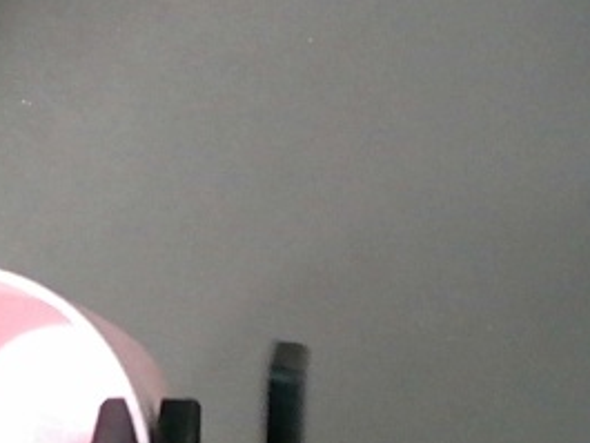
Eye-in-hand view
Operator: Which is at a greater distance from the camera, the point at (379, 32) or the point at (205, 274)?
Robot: point at (205, 274)
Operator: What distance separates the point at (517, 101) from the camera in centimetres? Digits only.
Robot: 53.1
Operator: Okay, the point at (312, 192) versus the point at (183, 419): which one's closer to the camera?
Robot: point at (183, 419)
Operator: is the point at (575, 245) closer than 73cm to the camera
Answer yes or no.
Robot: Yes
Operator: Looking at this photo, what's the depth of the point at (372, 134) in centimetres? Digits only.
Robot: 55.5
